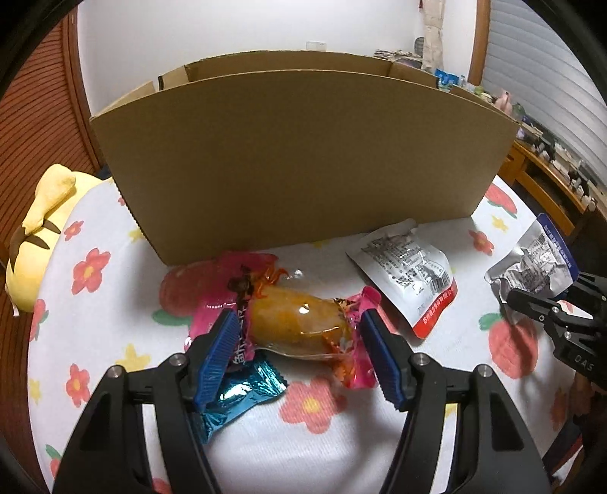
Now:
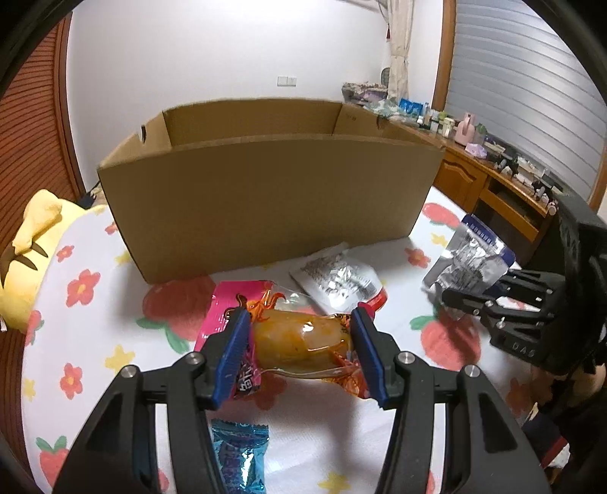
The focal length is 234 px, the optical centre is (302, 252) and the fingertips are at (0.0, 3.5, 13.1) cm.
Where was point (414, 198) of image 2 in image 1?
[484, 173]
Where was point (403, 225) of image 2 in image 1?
[468, 203]
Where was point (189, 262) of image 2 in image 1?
[215, 237]
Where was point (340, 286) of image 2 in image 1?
[414, 275]
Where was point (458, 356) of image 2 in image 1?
[520, 361]
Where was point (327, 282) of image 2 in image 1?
[399, 271]
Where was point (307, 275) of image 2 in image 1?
[371, 259]
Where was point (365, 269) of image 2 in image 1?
[437, 254]
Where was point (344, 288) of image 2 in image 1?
[418, 278]
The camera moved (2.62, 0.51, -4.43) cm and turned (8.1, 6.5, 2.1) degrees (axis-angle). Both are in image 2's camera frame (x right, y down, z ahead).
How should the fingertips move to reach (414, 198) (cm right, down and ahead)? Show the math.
Same point in image 1: (484, 173)
Lens distortion: too large to triangulate
Depth ≈ 22.5 cm
Right of the camera ≈ 12.1 cm
Down from the camera ≈ -5.8 cm
From the fingertips = (right, down, depth) - fingertips = (12.1, -5.8, 22.5) - (0.0, 3.5, 13.1) = (12.1, -9.3, 9.4) cm
Between the fingers? no
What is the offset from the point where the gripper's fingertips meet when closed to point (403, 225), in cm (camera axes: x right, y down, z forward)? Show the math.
Same point in image 1: (468, 203)
Lens distortion: too large to triangulate
Depth ≈ 25.2 cm
Right of the camera ≈ 11.7 cm
Down from the camera ≈ -3.1 cm
From the fingertips = (right, down, depth) - fingertips = (11.7, -3.1, 25.2) - (0.0, 3.5, 13.1) = (11.7, -6.6, 12.1) cm
Between the fingers? no
